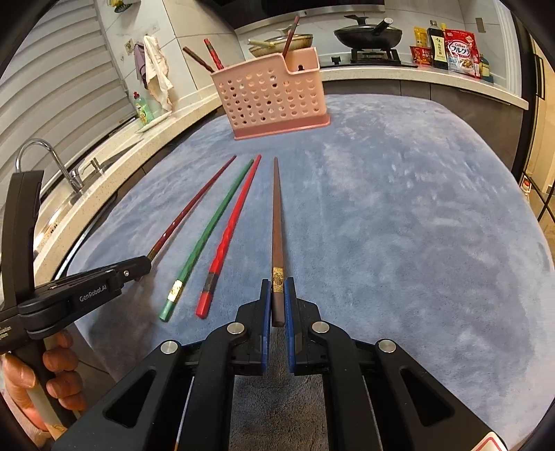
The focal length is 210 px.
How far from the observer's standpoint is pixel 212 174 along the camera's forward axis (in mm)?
306

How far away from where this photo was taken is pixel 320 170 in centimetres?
24.2

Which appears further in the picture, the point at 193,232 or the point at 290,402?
the point at 193,232

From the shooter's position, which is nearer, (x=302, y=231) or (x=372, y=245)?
(x=372, y=245)

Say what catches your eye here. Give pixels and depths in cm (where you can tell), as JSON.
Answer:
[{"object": "brown chopstick", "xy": [276, 215]}, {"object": "pink perforated holder", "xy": [274, 94], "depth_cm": 30.2}, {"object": "tap", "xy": [76, 181]}]

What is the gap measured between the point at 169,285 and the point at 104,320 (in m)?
0.105

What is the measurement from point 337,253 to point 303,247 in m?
0.028

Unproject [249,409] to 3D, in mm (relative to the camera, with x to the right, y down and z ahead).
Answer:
(-18, 107, 98)

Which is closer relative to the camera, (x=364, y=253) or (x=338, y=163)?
(x=364, y=253)

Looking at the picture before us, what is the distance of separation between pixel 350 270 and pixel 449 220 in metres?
0.108

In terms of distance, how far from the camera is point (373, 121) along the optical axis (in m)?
0.314

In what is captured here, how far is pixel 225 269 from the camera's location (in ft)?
0.584

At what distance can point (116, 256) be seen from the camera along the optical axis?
0.782ft

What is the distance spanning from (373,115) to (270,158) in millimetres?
225

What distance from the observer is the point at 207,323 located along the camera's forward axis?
0.479 feet

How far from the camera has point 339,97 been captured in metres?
0.468

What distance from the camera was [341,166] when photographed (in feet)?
0.780

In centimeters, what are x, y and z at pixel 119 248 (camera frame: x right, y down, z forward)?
(-22.8, 2.3, 24.7)
